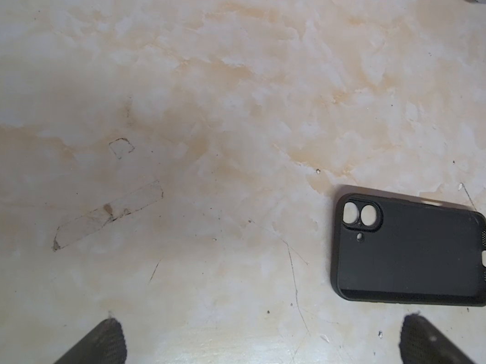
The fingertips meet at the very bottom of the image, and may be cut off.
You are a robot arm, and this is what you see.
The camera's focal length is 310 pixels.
the phone case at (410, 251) less than 300 mm from the end effector fingertips
Answer yes or no.
yes
